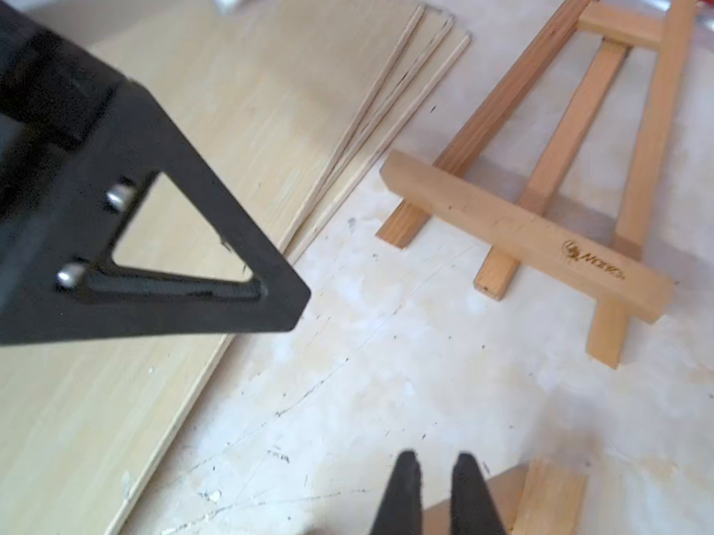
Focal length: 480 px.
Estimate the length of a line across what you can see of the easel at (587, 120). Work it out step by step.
Real span ~ 23.5 cm
Endpoints: (490, 296), (646, 15)
Span in pixels = sqrt((646 - 490)**2 + (296 - 15)**2) = 321 px
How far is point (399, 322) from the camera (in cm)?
33.3
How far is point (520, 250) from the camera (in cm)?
30.2
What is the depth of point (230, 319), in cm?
14.9
